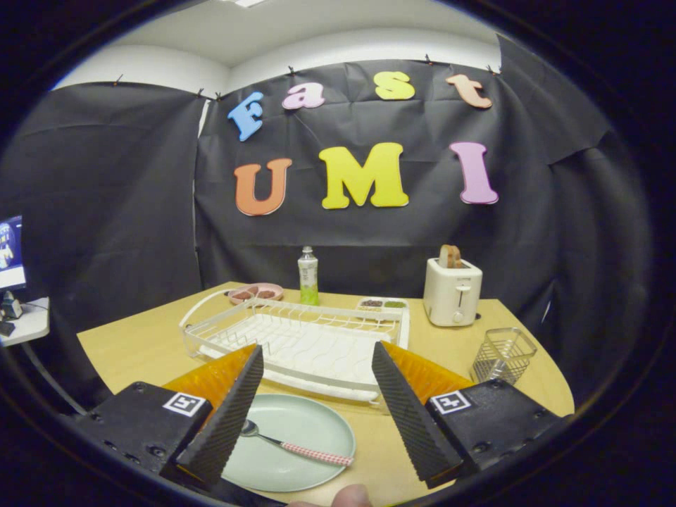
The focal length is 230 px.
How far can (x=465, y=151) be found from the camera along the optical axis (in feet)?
2.36

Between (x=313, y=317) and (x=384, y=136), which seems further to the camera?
(x=384, y=136)

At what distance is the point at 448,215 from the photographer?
2.534ft

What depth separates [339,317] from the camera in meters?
0.61

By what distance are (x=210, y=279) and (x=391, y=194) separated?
3.172ft

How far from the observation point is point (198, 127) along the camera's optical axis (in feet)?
2.97

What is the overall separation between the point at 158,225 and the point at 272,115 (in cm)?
80.4

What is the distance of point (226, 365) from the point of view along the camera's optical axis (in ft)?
0.33

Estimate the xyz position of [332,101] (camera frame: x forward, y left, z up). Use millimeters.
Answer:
(791, 7, 786)

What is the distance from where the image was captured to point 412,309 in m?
0.68

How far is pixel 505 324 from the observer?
46.2cm

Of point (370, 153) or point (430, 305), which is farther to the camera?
point (370, 153)

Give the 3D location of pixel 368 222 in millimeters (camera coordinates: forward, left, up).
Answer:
(842, -116, 135)

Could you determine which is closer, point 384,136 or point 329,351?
point 329,351

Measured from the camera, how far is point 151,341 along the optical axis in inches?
14.45

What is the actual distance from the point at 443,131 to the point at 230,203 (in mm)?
1021

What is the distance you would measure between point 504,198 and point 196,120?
1.60 meters
